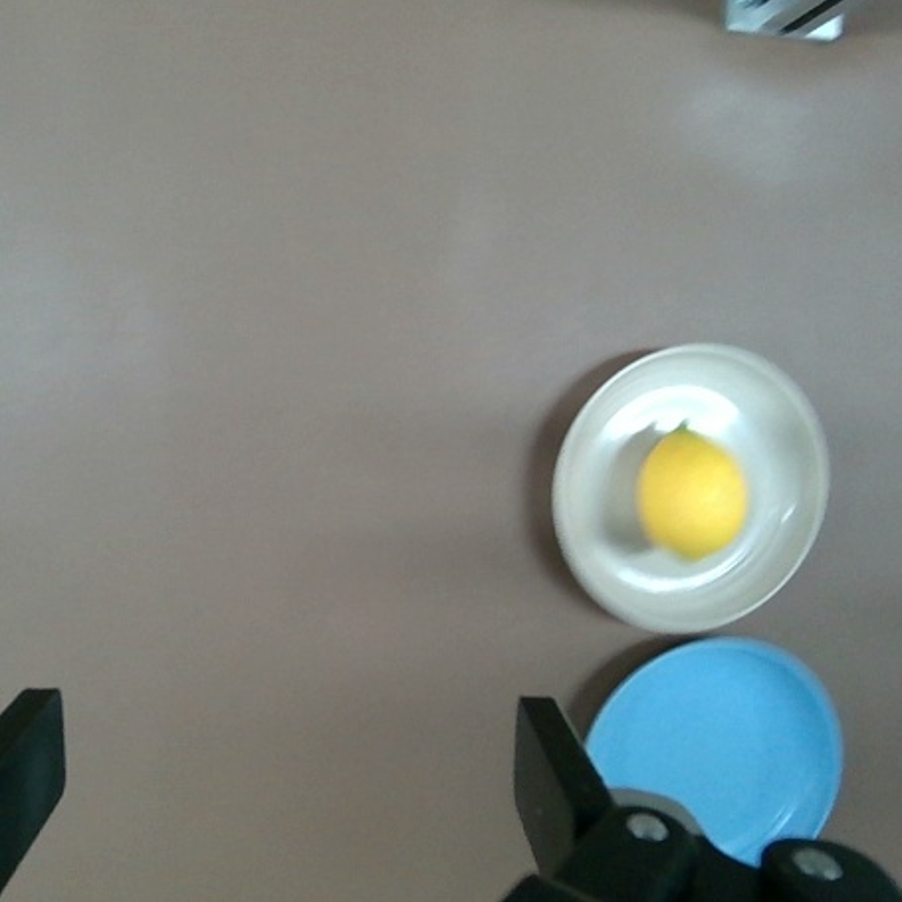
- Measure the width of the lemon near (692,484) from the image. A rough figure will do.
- approximately 7 centimetres
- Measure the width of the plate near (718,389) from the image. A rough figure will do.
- approximately 21 centimetres
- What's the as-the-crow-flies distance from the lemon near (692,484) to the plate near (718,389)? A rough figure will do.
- approximately 9 centimetres
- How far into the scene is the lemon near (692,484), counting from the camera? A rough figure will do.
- approximately 49 centimetres
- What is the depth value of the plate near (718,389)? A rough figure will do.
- approximately 54 centimetres
